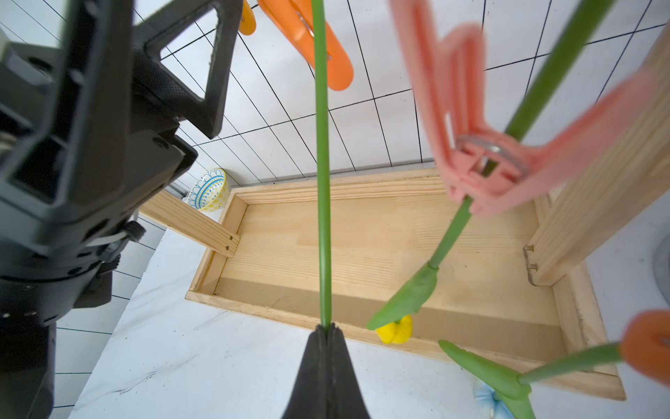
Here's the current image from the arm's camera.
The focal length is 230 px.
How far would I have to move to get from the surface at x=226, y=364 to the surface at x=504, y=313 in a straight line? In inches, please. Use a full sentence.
The 3D distance between the surface at x=226, y=364 and the surface at x=504, y=313 comes to 16.7 in.
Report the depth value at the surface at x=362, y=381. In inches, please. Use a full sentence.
From the viewpoint of this photo, the surface at x=362, y=381 is 12.2 in away.
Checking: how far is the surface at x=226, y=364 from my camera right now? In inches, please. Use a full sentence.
The surface at x=226, y=364 appears at a camera distance of 15.9 in.
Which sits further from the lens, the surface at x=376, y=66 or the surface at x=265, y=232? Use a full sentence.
Comparing the surface at x=376, y=66 and the surface at x=265, y=232, the more distant object is the surface at x=265, y=232.
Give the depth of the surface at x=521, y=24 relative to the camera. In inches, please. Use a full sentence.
The depth of the surface at x=521, y=24 is 10.1 in.
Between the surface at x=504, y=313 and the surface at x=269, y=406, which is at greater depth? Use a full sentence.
In this photo, of the surface at x=504, y=313 and the surface at x=269, y=406, the more distant one is the surface at x=269, y=406.
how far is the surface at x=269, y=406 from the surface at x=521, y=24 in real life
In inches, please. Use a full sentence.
Going straight from the surface at x=521, y=24 to the surface at x=269, y=406 covers 21.7 in.
